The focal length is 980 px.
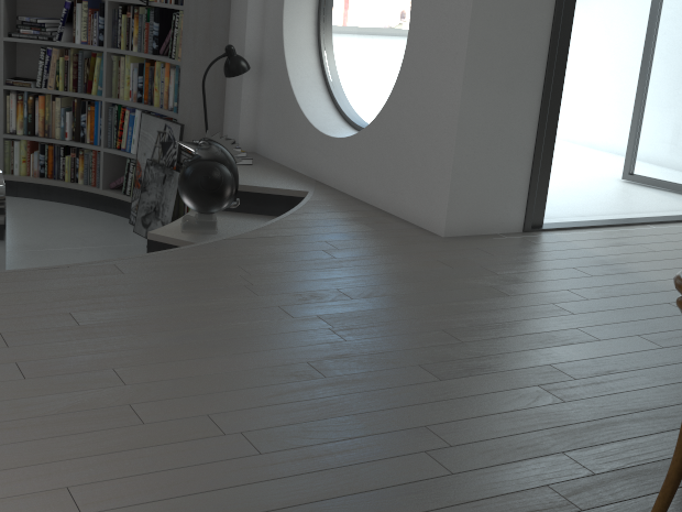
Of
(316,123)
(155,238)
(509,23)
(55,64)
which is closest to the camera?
(509,23)

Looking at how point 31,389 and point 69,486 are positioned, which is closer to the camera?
point 69,486

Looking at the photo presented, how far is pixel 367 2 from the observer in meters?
31.8

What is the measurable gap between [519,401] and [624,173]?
4267mm

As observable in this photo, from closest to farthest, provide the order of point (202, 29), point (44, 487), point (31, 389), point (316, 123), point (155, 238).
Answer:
point (44, 487) < point (31, 389) < point (155, 238) < point (316, 123) < point (202, 29)

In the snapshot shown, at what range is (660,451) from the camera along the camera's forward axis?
113 inches

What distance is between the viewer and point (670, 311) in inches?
165

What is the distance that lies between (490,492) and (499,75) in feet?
9.32

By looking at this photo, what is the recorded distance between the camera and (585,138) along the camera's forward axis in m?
8.48

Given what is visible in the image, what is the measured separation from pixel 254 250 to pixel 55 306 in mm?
1172

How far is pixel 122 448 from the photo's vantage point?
2555 mm

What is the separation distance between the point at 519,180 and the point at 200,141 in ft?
5.60

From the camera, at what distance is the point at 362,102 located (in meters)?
23.0

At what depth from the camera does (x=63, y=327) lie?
333 cm

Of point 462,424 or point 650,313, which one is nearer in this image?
point 462,424

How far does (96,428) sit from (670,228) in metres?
4.02

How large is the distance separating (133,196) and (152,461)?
498 cm

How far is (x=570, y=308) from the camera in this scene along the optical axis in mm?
4083

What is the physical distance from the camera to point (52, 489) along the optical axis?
7.64 feet

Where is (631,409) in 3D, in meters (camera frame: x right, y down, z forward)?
(0.91, 0.48, 3.15)

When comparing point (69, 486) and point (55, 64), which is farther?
point (55, 64)

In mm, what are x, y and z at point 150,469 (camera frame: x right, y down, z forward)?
(-485, 542, 2467)

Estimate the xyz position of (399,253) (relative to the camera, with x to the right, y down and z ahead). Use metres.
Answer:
(0.28, -0.01, 4.65)
